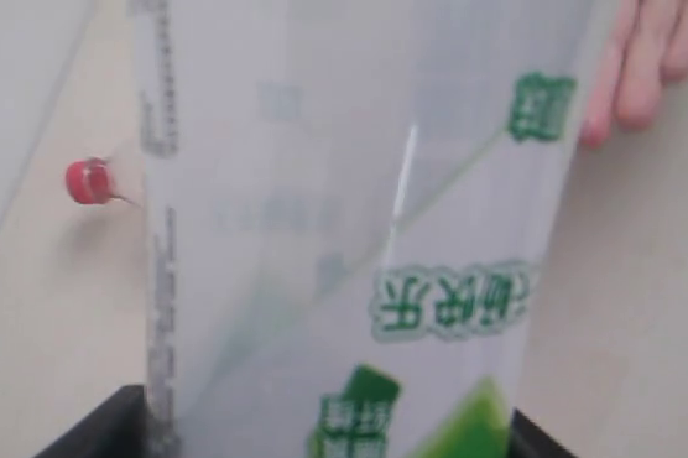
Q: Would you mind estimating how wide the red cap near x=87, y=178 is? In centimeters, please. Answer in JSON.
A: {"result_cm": 2.9}
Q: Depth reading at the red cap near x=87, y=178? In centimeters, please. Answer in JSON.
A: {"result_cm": 40.3}
